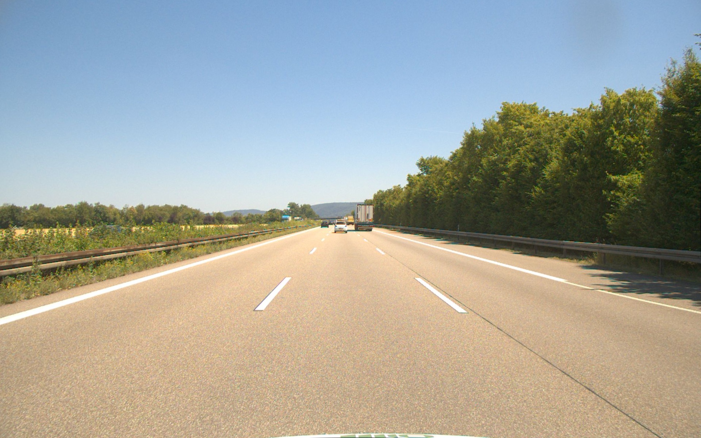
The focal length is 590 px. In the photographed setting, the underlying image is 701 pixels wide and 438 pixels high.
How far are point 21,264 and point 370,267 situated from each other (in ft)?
34.7

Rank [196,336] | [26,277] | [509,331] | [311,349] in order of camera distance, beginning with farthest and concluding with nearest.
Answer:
[26,277]
[509,331]
[196,336]
[311,349]

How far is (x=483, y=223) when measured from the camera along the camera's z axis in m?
45.7

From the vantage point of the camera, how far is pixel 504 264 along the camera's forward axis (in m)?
21.6

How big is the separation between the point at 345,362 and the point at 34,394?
2960 millimetres

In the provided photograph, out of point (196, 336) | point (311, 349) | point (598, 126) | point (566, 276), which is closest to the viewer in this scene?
point (311, 349)

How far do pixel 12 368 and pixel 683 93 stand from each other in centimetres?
2099

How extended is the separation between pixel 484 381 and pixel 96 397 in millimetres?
3529

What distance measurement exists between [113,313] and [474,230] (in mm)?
42380

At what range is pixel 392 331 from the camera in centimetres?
813

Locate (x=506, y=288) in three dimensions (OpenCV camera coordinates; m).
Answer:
(3.43, 1.60, 13.48)

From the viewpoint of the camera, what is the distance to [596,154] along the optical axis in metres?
26.5

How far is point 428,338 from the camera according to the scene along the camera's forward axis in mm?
7748

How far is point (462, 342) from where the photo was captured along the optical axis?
24.5ft

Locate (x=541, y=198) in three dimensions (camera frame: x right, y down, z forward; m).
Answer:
(10.32, -0.91, 32.81)

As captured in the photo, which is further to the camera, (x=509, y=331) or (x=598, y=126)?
(x=598, y=126)

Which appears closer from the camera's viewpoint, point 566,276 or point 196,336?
point 196,336

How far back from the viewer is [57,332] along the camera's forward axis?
7.91 meters

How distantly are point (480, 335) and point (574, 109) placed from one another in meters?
26.3

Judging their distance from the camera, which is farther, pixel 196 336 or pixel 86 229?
pixel 86 229

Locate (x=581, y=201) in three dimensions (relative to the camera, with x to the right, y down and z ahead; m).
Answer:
(10.59, -0.63, 27.69)

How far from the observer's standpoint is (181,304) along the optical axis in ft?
34.5

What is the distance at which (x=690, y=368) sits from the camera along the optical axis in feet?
20.6
